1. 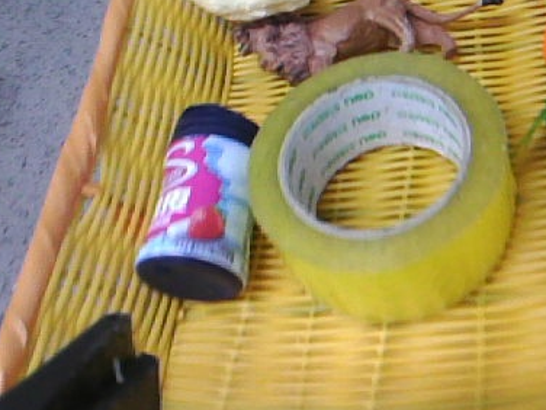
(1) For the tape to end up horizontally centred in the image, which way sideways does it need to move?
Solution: left
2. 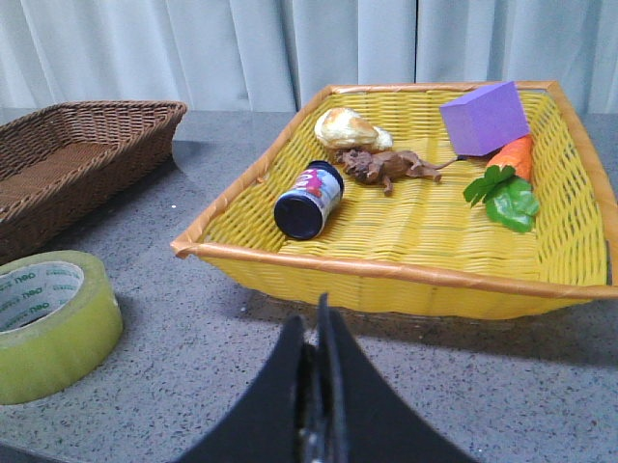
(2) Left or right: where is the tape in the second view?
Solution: left
